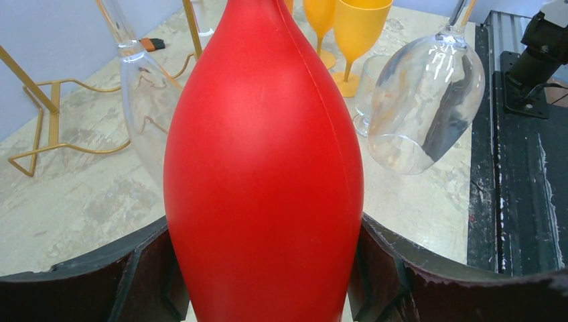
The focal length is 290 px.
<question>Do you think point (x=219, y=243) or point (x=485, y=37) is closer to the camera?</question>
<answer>point (x=219, y=243)</answer>
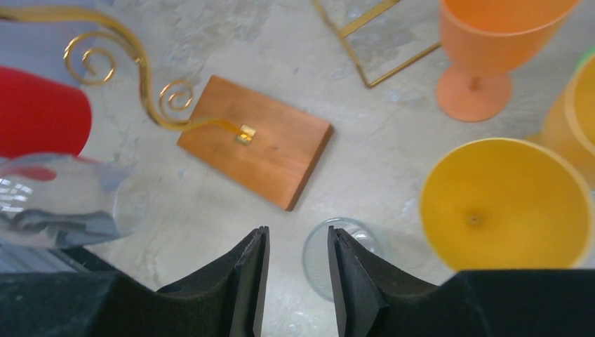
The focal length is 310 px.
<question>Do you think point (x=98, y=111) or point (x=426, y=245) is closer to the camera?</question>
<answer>point (x=426, y=245)</answer>
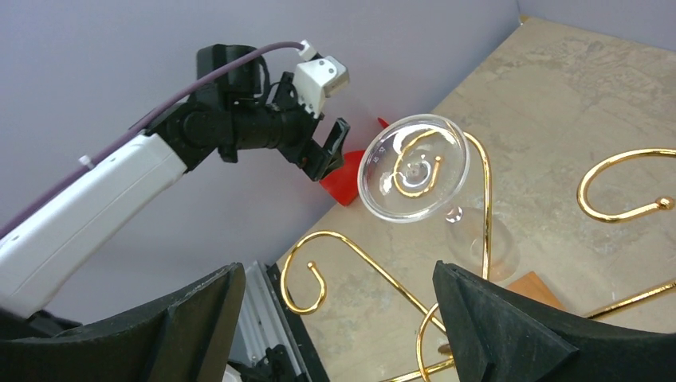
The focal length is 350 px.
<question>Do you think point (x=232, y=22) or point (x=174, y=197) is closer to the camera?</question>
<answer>point (x=232, y=22)</answer>
